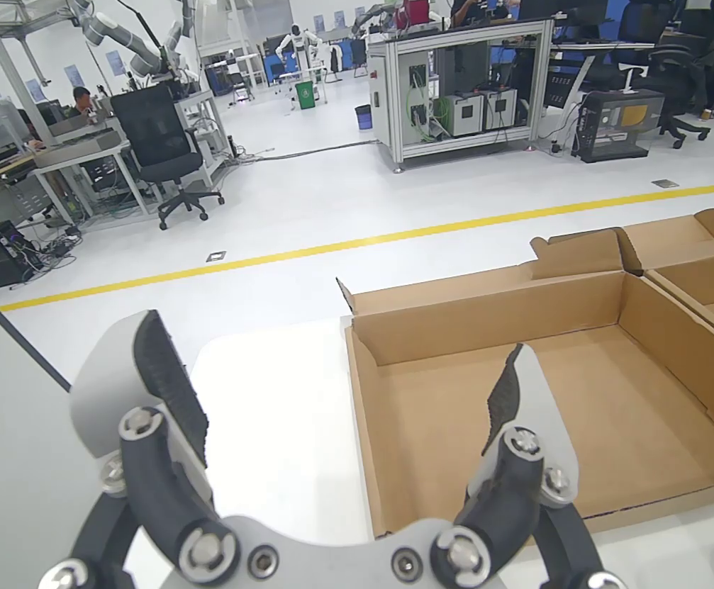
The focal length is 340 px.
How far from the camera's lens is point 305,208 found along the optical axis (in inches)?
104.99

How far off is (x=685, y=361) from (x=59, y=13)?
4.681 meters

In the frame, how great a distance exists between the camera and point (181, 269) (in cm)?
219.1

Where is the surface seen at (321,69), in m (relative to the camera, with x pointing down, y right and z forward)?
(-3.794, -0.603, 5.936)

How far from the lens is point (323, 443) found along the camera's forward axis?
0.334m

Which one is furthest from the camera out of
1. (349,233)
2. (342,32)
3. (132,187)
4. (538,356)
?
(342,32)

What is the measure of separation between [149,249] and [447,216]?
219.1 centimetres

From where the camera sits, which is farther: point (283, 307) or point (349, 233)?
point (349, 233)

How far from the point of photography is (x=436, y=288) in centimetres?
61.4

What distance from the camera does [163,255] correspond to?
2.400 meters

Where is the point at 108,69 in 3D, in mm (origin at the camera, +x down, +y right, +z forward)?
(-2598, -2839, 3735)

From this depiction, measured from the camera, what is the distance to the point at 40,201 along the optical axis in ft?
10.139

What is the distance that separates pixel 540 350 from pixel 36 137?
4.676 metres

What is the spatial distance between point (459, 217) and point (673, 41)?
265.6 cm

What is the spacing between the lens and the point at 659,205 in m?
2.044

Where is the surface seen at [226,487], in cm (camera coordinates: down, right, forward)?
(18.8, -12.7, 30.3)

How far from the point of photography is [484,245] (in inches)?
75.79

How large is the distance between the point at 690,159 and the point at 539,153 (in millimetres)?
1041

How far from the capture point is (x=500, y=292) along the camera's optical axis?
0.386 metres

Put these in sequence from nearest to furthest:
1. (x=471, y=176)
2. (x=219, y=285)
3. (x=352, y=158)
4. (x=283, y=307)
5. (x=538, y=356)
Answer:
(x=538, y=356), (x=283, y=307), (x=219, y=285), (x=471, y=176), (x=352, y=158)

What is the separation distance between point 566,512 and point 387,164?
131.94 inches

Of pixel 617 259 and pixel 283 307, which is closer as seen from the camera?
pixel 617 259
